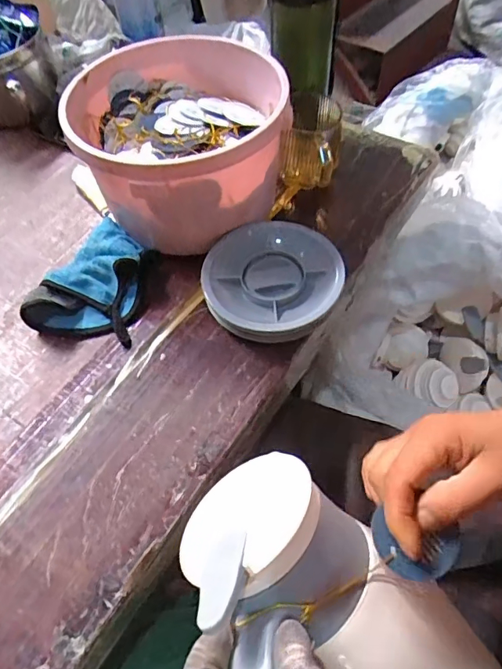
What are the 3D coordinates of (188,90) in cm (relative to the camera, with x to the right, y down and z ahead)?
(-7.3, -28.6, 56.9)

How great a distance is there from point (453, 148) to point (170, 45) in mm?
948

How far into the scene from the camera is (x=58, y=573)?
0.38 metres

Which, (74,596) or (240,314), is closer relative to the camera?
(74,596)

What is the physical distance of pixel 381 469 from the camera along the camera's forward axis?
30.5cm

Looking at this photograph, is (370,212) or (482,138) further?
(482,138)

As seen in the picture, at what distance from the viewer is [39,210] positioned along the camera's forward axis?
611mm

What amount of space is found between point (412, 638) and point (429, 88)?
120.6 cm

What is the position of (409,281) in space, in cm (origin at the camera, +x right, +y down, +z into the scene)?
(22.0, -7.4, 67.2)

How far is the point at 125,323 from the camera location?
1.638 ft

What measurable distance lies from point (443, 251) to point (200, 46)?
39.8cm

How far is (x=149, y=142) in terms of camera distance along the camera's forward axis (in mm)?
506

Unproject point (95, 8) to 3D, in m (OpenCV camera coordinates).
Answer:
(-0.416, -0.872, 1.304)

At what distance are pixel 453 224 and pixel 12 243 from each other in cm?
56.4

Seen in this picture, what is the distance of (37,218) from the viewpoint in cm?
60.3

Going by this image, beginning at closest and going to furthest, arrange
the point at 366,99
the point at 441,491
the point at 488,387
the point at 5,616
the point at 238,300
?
1. the point at 441,491
2. the point at 5,616
3. the point at 238,300
4. the point at 488,387
5. the point at 366,99

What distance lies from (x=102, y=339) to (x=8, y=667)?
0.888 ft

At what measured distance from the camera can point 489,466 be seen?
10.92 inches

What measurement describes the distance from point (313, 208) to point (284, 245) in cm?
11.9

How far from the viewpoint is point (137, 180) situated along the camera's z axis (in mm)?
429

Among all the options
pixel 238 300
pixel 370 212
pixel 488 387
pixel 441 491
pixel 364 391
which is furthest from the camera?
pixel 488 387

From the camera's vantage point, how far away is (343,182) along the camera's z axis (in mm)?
592

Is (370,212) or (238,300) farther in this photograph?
(370,212)
